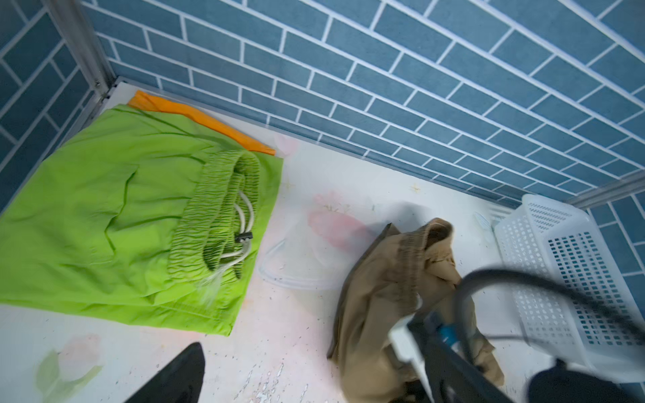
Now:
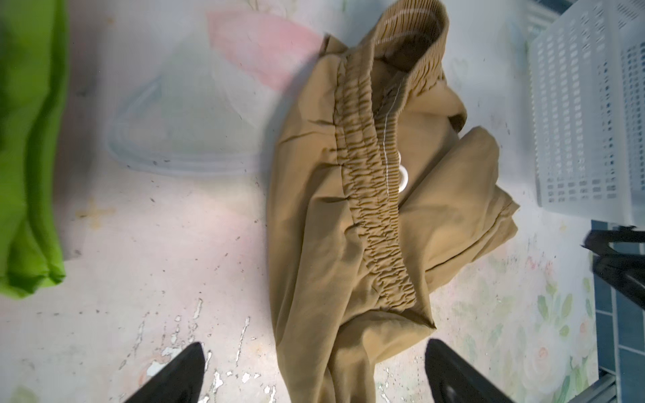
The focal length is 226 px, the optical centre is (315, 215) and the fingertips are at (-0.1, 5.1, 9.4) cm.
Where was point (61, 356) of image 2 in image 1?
[211, 381]
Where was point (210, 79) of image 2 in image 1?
[306, 240]
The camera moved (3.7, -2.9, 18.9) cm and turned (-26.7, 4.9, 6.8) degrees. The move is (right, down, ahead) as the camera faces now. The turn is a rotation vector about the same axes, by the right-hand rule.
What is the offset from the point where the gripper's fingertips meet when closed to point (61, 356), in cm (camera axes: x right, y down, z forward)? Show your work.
In image 1: (211, 381)
Lens distortion: small
With the camera's turn undone = (211, 381) rotated by (26.7, -4.9, -6.8) degrees = (222, 266)
Disparity in x = 222 - 61 = 161 px
Pixels from centre = 222 - 315 = -93 px
Depth = (focal length · move right - pixels from centre · move ahead) / disparity = (226 · 3.7 - (-93) · 18.9) / 161 = (836.2 - (-1757.7)) / 161 = 2593.9 / 161 = 16.1 cm
Right of the camera ≈ -18.2 cm
Down from the camera ≈ 9.4 cm
Offset = (right, down, depth) - fingertips = (-18.2, 9.4, 16.1) - (-0.1, 5.1, 9.4) = (-18.1, 4.3, 6.7) cm
If I closed now, would that point be between the fingertips? no
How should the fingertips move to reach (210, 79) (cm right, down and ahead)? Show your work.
In image 1: (306, 240)
Lens distortion: small
With the camera's turn undone = (306, 240) rotated by (26.7, -4.9, -6.8) degrees = (282, 133)
Disparity in x = 282 - 210 = 72 px
Pixels from centre = 282 - 315 = -33 px
Depth = (focal length · move right - pixels from centre · move ahead) / disparity = (226 · 3.7 - (-33) · 18.9) / 72 = (836.2 - (-623.7)) / 72 = 1459.9 / 72 = 20.3 cm
Right of the camera ≈ -9.4 cm
Down from the camera ≈ -11.4 cm
Offset = (right, down, depth) - fingertips = (-9.4, -11.4, 20.3) - (-0.1, 5.1, 9.4) = (-9.3, -16.5, 10.9) cm
If I closed now, would that point be between the fingertips? no
